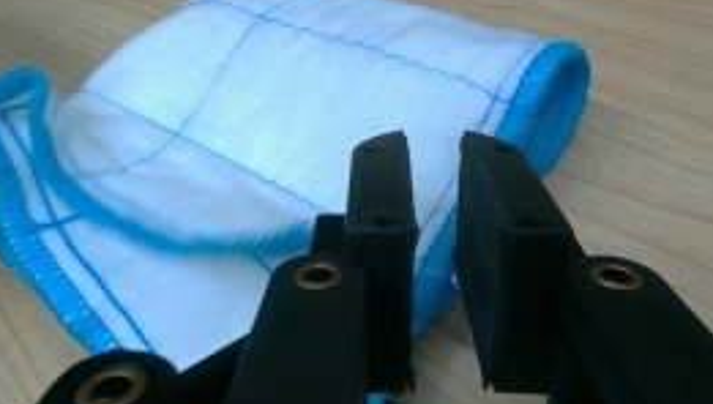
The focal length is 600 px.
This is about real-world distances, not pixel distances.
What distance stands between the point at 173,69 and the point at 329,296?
0.14 meters

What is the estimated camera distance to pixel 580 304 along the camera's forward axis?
6.7 centimetres

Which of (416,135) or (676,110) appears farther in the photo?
(676,110)

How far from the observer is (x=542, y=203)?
0.259 feet

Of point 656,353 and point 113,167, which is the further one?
point 113,167

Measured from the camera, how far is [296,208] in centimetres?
15.3

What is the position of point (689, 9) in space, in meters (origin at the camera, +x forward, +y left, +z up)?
(0.197, -0.115, 0.067)

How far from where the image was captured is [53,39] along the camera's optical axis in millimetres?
262

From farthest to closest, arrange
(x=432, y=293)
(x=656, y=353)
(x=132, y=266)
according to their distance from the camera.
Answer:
1. (x=132, y=266)
2. (x=432, y=293)
3. (x=656, y=353)

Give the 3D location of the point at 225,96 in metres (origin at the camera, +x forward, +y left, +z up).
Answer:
(0.179, 0.040, 0.032)

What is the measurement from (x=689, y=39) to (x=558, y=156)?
6.8 centimetres

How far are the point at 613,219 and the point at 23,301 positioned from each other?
6.79 inches

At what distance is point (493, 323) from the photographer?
0.254 ft

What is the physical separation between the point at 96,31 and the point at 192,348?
18.3 centimetres

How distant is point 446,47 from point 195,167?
79 mm

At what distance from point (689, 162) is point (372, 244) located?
129mm

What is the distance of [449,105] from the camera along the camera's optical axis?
0.15 meters

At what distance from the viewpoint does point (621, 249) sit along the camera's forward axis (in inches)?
6.05

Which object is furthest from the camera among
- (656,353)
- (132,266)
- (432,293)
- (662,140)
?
(662,140)

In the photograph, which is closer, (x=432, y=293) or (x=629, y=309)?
(x=629, y=309)

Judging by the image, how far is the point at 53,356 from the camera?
16.9 cm

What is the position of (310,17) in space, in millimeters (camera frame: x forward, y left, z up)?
(183, 15, 58)

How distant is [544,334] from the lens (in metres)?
0.08
